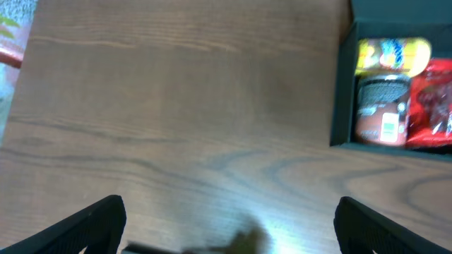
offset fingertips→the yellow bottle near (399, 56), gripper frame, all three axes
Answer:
Right: 24.7 centimeters / up: 2.0 centimeters / forward: 26.8 centimeters
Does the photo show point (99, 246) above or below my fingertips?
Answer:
Below
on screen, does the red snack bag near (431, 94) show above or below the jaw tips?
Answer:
Above
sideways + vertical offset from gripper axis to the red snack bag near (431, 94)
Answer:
Right: 29.4 centimeters / down: 3.0 centimeters
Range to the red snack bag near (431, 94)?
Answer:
32.8 centimeters
